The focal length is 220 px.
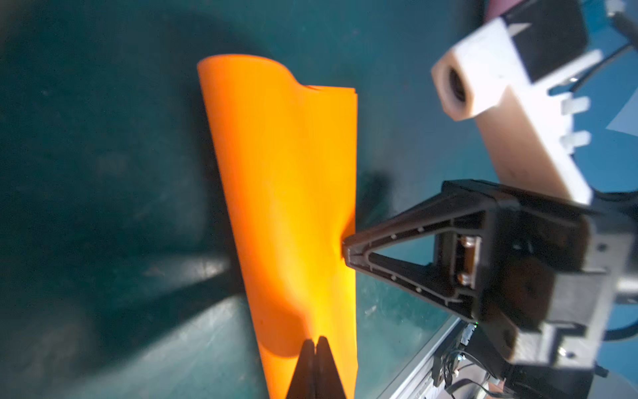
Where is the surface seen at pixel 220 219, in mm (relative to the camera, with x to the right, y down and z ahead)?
(-42, 2, 99)

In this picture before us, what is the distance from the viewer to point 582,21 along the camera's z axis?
0.084m

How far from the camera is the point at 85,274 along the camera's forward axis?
0.247 ft

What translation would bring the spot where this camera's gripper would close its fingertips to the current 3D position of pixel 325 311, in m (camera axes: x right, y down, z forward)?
(0.007, 0.003, 0.038)

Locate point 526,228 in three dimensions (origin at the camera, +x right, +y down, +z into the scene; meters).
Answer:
(0.101, 0.006, 0.107)

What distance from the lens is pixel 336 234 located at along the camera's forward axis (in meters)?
0.137

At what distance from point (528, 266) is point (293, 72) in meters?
0.134

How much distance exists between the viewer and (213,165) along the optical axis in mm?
92

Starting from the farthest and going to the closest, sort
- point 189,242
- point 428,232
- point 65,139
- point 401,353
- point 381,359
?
point 401,353 > point 381,359 > point 428,232 > point 189,242 > point 65,139

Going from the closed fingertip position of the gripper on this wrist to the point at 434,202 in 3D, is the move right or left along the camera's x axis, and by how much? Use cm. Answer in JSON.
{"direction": "right", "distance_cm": 6.9}

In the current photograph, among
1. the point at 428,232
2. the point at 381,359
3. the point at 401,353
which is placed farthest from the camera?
the point at 401,353

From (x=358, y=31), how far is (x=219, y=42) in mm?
76

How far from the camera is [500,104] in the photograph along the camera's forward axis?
0.100m

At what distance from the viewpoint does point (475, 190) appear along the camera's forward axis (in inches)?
4.80

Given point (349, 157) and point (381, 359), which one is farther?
point (381, 359)

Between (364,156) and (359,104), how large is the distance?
29mm

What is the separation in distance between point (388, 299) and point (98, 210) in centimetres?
20.7

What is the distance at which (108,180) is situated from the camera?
0.074m

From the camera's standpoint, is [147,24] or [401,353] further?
[401,353]

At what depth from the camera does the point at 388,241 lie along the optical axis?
0.136 meters

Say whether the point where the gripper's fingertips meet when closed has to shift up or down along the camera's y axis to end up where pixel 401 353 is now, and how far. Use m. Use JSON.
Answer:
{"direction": "down", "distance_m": 0.098}

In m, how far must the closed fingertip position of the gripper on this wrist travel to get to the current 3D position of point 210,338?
0.052

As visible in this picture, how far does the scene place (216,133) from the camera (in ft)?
0.264

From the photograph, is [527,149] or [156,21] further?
[527,149]

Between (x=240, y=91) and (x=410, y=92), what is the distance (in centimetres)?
13.2

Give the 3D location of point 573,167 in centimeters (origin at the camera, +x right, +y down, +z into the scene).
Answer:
(10.7, -1.8, 9.3)

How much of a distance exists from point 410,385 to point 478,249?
0.885 ft
